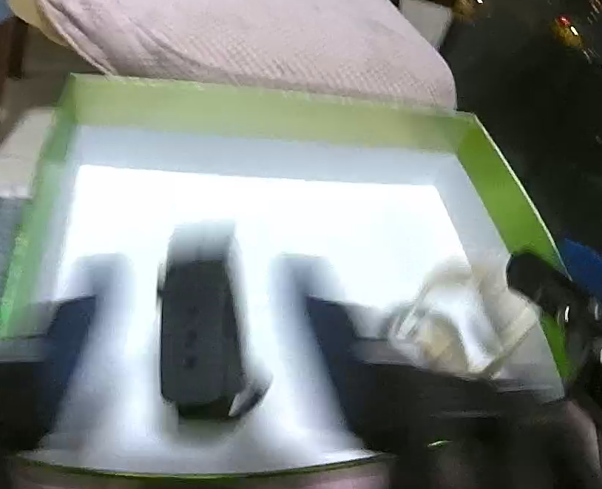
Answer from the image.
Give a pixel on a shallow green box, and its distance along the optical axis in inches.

(273, 101), 9.9 in

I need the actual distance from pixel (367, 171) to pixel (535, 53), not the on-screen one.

~32.3 in

